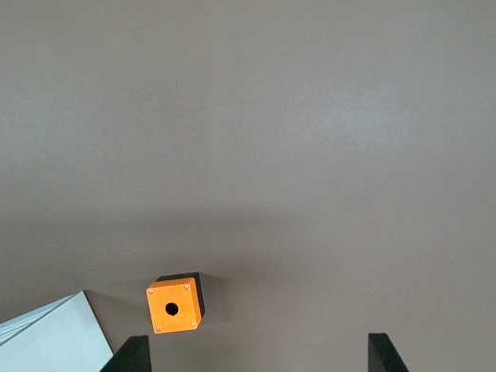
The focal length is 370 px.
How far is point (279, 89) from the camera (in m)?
0.603
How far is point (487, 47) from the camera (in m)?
0.589
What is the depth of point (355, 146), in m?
0.614
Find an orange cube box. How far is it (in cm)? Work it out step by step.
Location: (176, 303)
Edge pixels: (171, 275), (180, 330)
Apparent size = √((180 - 171)² + (330 - 275)²) = 56 px
Physical size ≈ 9.1 cm
Depth = focal length · physical size / apparent size = 370 · 9.1 / 56 = 60.1 cm
